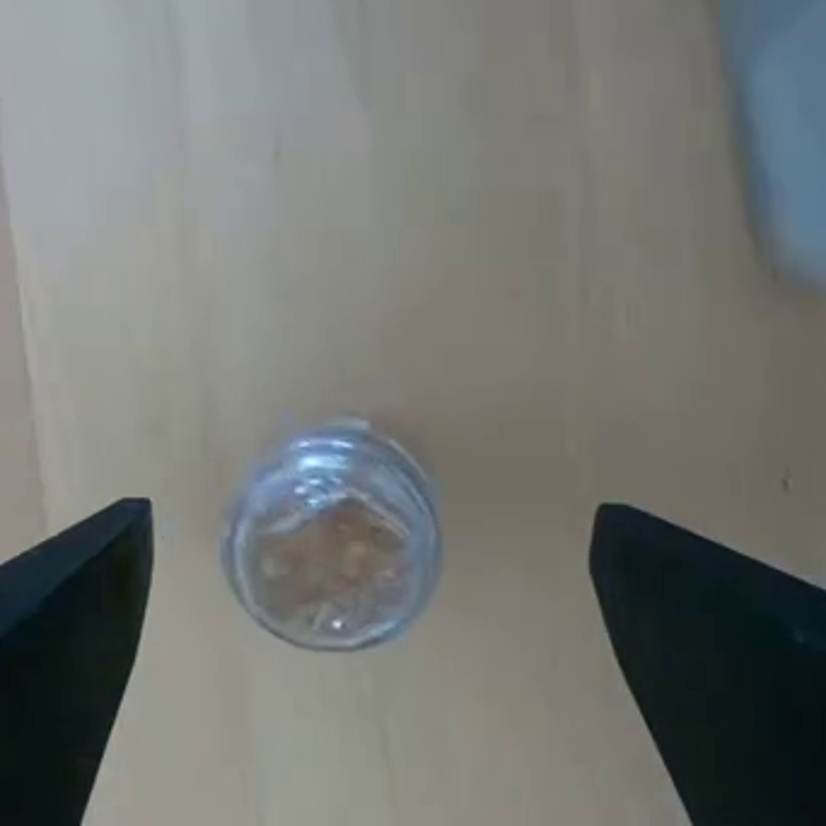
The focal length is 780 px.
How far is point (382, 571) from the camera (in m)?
0.132
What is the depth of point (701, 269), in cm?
17.7
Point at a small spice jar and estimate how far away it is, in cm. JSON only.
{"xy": [329, 549], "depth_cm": 13.2}
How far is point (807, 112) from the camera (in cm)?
13.7
